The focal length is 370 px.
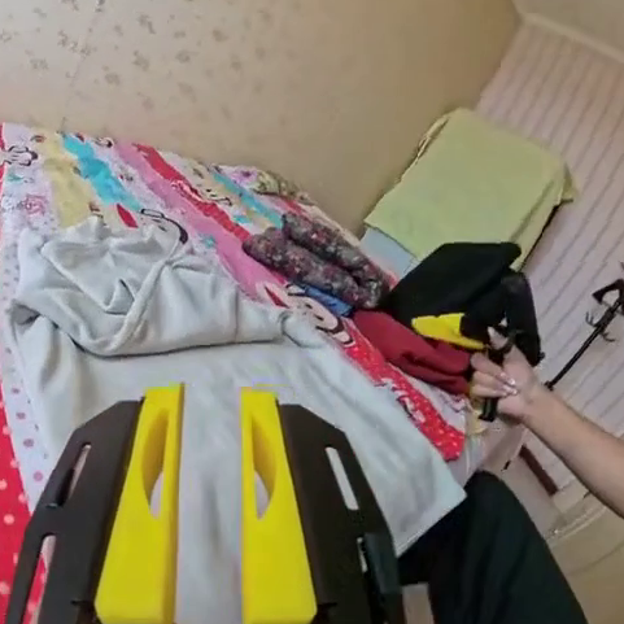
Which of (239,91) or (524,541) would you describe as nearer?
(524,541)

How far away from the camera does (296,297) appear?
2.425ft

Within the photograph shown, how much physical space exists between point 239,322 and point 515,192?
6.517ft

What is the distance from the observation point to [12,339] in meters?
0.271

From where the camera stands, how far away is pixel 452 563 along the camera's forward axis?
1.619 ft

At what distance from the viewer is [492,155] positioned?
199.3 cm

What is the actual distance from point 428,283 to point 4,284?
0.823 metres

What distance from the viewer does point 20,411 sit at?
0.216 meters

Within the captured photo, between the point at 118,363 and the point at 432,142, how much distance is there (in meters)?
2.365

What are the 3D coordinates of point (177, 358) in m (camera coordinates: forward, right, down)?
(0.387, -0.148, 0.049)

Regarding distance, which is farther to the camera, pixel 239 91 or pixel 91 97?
pixel 239 91

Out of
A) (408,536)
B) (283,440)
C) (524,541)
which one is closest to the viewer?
(283,440)

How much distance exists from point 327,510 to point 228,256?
2.327ft

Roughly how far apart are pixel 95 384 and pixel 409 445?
394 millimetres

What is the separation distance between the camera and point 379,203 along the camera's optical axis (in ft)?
7.582

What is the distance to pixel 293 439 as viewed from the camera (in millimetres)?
99

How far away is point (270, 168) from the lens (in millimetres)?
1746

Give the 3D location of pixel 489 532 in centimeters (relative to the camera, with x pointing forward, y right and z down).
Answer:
(50.6, 31.4, 33.0)

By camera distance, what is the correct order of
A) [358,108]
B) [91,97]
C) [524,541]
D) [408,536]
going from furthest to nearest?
[358,108]
[91,97]
[524,541]
[408,536]

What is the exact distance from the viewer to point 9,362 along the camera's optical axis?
0.818 ft

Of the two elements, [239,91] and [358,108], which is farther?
[358,108]

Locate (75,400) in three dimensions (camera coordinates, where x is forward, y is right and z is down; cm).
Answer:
(25.9, -19.8, 6.8)

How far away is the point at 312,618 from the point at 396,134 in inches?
93.21
